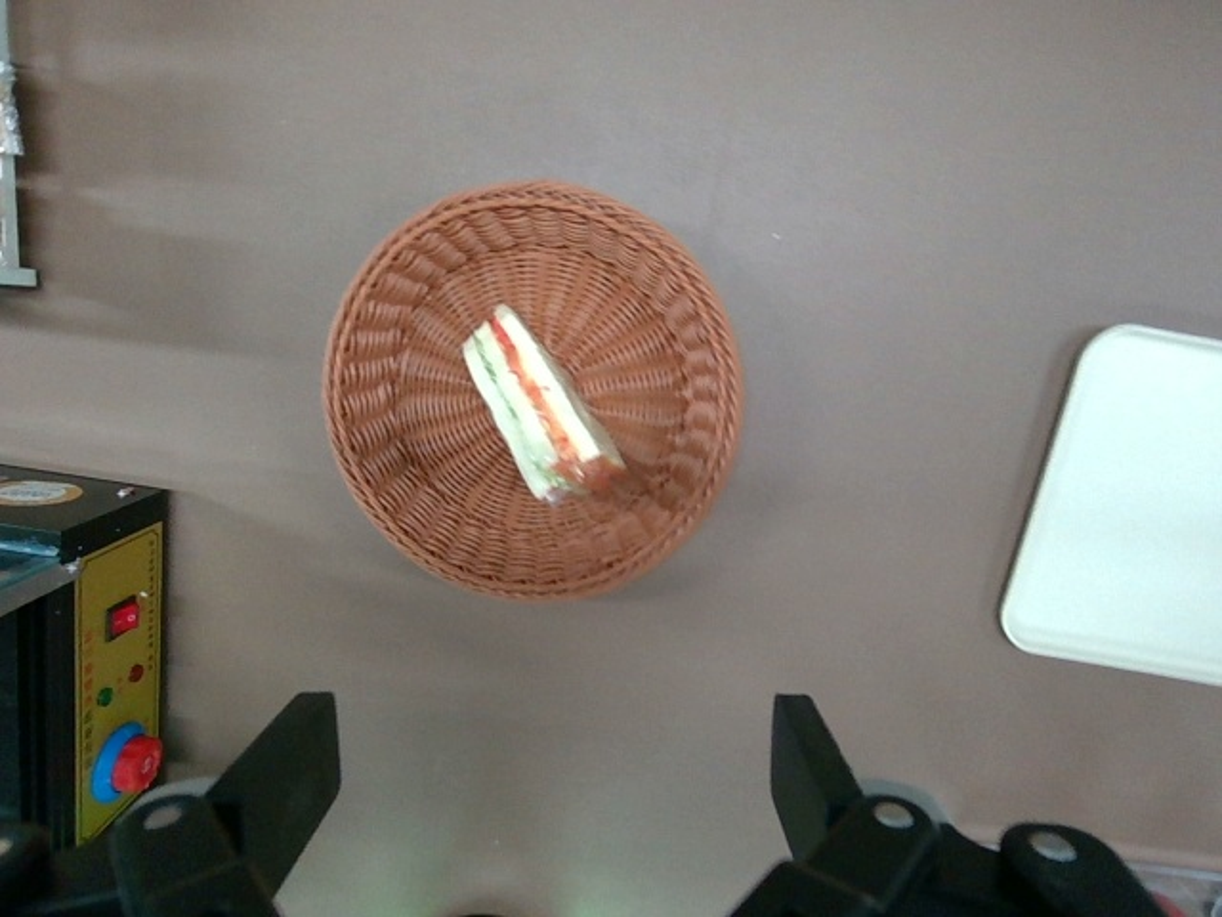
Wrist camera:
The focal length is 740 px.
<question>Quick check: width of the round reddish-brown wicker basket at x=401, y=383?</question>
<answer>29.1 cm</answer>
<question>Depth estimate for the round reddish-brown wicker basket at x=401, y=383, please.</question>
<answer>55.8 cm</answer>
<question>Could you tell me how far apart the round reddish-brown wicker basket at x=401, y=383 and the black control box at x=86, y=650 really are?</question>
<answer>28.4 cm</answer>
